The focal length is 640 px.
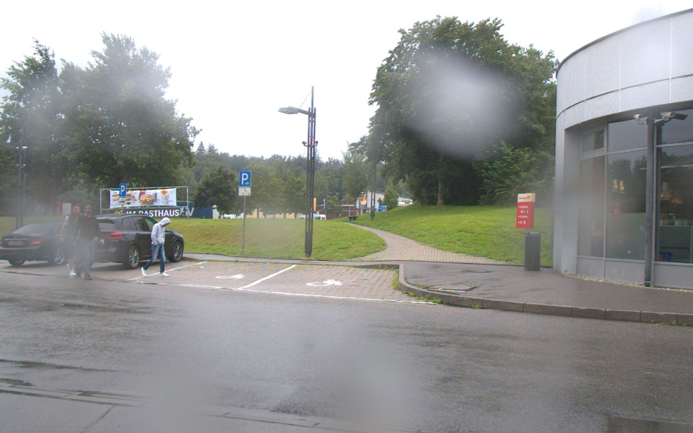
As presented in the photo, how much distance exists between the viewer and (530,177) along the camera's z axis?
132 feet

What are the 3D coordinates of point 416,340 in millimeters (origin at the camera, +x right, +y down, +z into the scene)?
(885, 1497, 8132)

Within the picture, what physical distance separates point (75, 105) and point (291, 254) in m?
36.3

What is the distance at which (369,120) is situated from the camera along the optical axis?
44.3 meters

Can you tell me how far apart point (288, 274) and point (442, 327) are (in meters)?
9.14

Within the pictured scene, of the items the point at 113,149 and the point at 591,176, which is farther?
the point at 113,149

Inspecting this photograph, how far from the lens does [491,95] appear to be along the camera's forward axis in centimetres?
4037

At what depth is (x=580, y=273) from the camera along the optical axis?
1662 cm

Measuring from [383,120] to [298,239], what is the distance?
1964 cm

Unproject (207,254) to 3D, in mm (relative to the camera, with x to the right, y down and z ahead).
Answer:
(-5478, 1431, 25577)

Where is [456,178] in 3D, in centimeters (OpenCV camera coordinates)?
(838, -277, 4884)

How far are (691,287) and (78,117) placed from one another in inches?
1986

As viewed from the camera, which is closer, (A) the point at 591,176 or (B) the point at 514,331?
(B) the point at 514,331

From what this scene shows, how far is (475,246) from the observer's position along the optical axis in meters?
25.9

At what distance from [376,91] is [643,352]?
129 feet

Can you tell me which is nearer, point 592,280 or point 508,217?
point 592,280

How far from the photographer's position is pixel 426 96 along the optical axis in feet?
134

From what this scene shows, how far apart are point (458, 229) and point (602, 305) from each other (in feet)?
63.3

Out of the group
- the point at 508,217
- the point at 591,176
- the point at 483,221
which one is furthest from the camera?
the point at 508,217

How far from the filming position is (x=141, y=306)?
37.4 feet

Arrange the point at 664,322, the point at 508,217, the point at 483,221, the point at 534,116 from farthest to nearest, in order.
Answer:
the point at 534,116 → the point at 508,217 → the point at 483,221 → the point at 664,322

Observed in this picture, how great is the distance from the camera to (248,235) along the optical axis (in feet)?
95.3

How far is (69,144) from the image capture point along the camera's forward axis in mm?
50160
